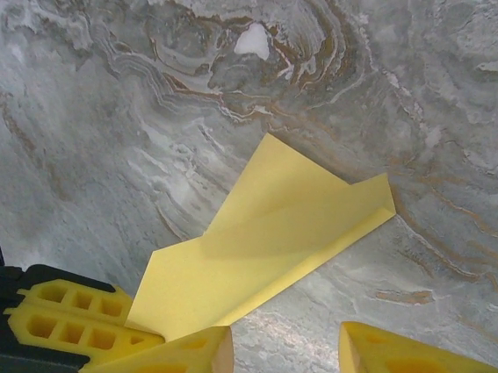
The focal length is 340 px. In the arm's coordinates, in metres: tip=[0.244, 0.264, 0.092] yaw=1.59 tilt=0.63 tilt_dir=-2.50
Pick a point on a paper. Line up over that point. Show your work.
Paper: pixel (273, 238)
Where the gripper would land: (348, 293)
Error right in the picture ≈ -0.023 m
Error up in the picture ≈ 0.026 m
Picture right, in the arm's axes = (cos(yaw), sin(yaw)) = (cos(1.59), sin(1.59)) = (-0.019, 1.000)
Picture up, in the arm's axes = (-sin(yaw), cos(yaw)) = (-1.000, -0.019)
Move = error right × picture right + error up × picture up = -0.023 × (-0.019, 1.000) + 0.026 × (-1.000, -0.019) = (-0.026, -0.023) m
Goal = tip + move = (0.244, 0.264) + (-0.026, -0.023) = (0.218, 0.241) m
Distance to move = √((-0.026)² + (-0.023)²) = 0.035 m
Lined up already (within 0.02 m)? 0.035 ≥ 0.02, so no
